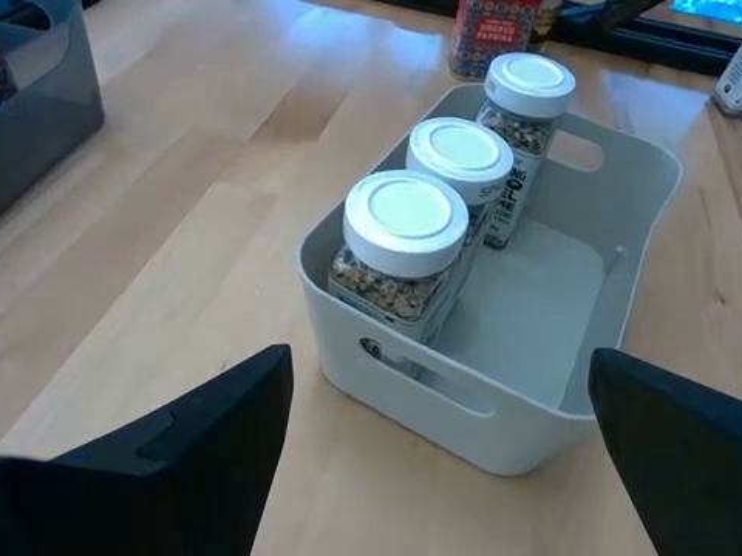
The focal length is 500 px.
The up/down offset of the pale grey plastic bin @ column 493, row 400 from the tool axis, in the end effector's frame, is 0.05m down.
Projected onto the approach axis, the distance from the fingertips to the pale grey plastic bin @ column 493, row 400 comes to 0.06m.
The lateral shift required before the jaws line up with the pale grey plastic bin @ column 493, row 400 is 0.03m right.
